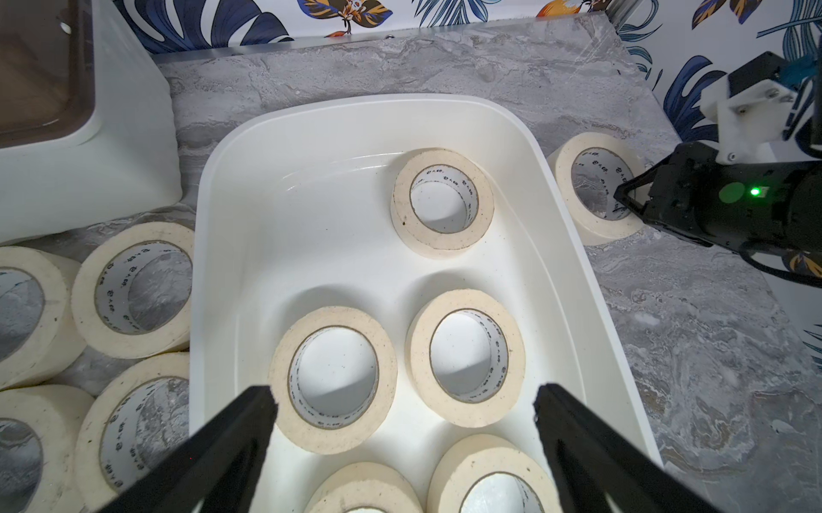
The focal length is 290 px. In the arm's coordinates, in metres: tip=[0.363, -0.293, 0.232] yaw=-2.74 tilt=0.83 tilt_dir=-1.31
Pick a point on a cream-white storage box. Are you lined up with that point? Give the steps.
Cream-white storage box: at (213, 231)
Where the gripper would land if it went straight down: (375, 370)
Gap right in the picture: about -0.139 m
Gap up in the picture: about 0.102 m
Picture right, in the arm's axes = (cos(yaw), sin(yaw)) = (cos(-2.74), sin(-2.74)) = (-0.920, -0.391)
Picture up, in the arm's axes = (-sin(yaw), cos(yaw)) = (0.391, -0.920)
Move = gap right * picture right + gap up * picture up = -0.139 * (-0.920, -0.391) + 0.102 * (0.391, -0.920) = (0.168, -0.039) m
Goal = tip + move = (0.363, -0.293) + (0.168, -0.039) = (0.531, -0.332) m
Distance to move = sqrt(0.168^2 + (-0.039)^2) = 0.172 m
Lined up (within 0.02 m)? 0.172 >= 0.02, so no
